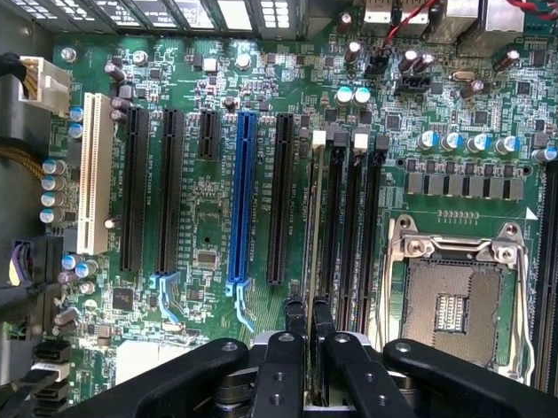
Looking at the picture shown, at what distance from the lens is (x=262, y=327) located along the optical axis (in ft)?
0.641

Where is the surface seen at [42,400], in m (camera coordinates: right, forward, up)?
(-0.135, 0.196, -0.110)

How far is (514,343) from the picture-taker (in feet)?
0.609

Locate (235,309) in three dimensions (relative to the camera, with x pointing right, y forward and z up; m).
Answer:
(-0.024, 0.196, -0.057)

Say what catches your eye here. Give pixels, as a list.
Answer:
- ram [310, 228]

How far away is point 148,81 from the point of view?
19.6 cm

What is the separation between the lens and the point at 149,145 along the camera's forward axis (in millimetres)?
196

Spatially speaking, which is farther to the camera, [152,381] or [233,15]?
[233,15]

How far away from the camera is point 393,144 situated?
0.621ft

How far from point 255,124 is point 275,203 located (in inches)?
1.73

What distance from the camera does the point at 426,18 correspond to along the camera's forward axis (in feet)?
0.563

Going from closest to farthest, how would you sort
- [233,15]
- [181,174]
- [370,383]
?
[370,383], [233,15], [181,174]

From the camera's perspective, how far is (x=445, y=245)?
18.5 centimetres

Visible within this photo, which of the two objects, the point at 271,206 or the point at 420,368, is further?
the point at 271,206

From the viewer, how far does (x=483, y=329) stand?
0.187 meters

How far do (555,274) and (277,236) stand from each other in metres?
0.150

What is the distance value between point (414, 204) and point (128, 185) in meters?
0.156

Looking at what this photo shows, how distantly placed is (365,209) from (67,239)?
16.9 cm
